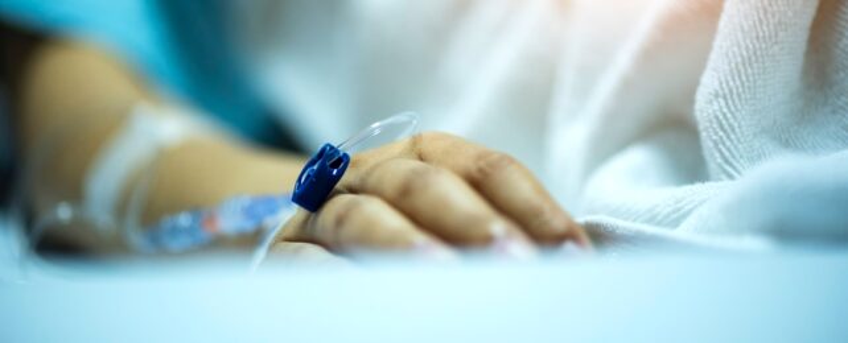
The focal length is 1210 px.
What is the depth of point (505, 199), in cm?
27.2
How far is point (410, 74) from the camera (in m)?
0.488
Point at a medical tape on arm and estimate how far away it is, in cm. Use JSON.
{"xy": [132, 157], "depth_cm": 58.8}
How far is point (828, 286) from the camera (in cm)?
24.8
